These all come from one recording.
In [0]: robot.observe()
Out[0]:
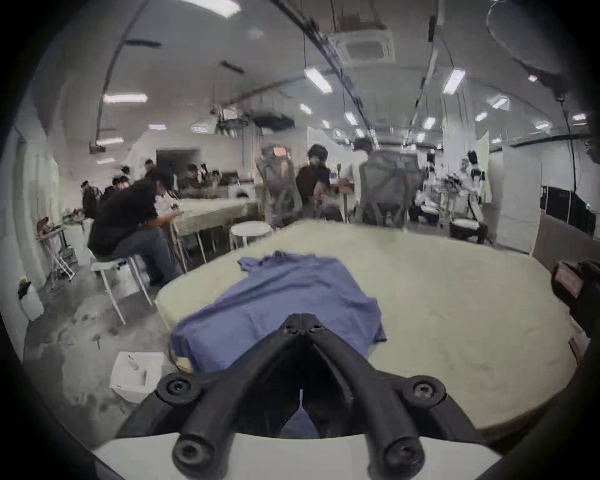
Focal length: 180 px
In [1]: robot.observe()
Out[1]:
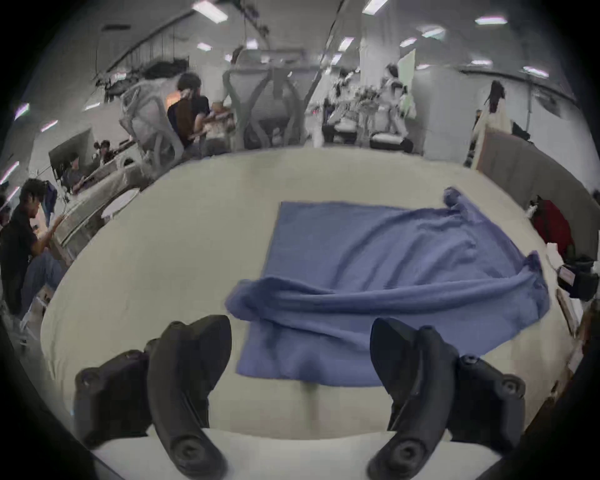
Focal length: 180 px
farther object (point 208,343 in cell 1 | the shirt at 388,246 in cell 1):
The shirt at 388,246 in cell 1
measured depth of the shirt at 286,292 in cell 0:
52.3 cm
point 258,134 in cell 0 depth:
644.3 cm
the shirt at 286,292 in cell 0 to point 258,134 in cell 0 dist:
768.4 cm
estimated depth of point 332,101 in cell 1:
277.7 cm
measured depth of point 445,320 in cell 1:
16.8 cm
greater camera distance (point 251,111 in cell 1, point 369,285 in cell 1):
Point 251,111 in cell 1
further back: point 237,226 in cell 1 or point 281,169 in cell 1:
Point 281,169 in cell 1
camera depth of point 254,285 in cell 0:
55.4 cm
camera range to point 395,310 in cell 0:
41.5 cm
